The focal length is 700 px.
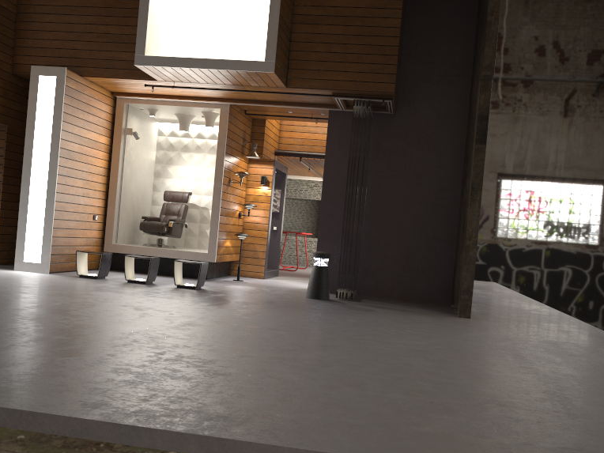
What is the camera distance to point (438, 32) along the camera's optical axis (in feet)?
37.7

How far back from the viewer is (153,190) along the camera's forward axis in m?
13.8

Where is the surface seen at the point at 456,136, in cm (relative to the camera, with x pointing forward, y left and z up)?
(1139, -250, 146)

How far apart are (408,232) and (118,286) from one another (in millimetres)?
4738

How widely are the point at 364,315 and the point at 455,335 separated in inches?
59.1

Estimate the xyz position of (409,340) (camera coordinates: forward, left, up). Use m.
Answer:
(6.67, -1.02, -1.09)

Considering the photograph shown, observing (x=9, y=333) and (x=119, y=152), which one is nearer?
(x=9, y=333)

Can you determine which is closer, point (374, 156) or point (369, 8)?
point (369, 8)

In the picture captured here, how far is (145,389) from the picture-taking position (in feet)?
12.4

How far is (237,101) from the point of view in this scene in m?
11.7

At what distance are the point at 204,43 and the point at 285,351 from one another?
7.36 m

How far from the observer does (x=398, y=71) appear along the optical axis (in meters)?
10.7

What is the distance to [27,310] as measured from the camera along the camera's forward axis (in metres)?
6.37

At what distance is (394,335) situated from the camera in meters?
6.92

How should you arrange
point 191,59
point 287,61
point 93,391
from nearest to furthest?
point 93,391
point 191,59
point 287,61

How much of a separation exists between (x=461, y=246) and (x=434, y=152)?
1979mm

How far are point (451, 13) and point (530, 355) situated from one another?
22.5 ft

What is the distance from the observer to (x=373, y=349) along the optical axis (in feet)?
19.3

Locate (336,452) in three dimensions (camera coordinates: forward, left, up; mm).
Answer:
(2953, -146, -960)

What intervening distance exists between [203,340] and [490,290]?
1233 cm

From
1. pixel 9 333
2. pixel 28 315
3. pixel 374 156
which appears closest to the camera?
pixel 9 333

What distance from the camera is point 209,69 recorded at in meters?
9.73

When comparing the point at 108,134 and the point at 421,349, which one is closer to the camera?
the point at 421,349
